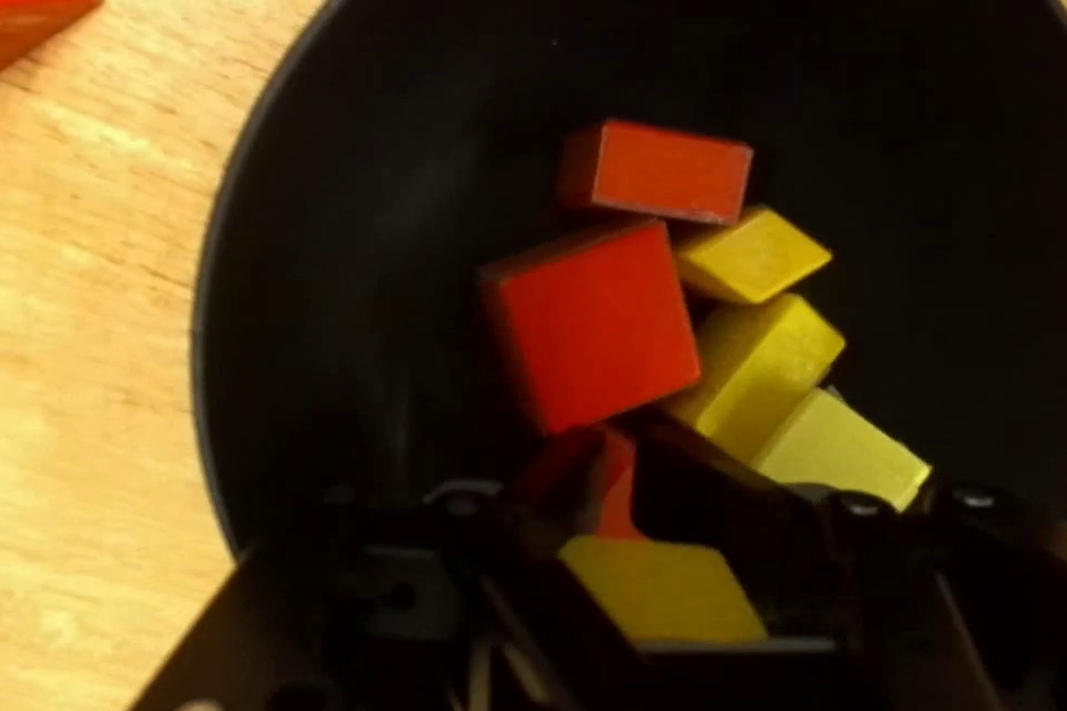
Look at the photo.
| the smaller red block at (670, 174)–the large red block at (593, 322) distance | 3.3 cm |
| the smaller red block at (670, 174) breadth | 1.7 cm |
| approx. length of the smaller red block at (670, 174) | 3.8 cm |
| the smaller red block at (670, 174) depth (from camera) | 15.9 cm |
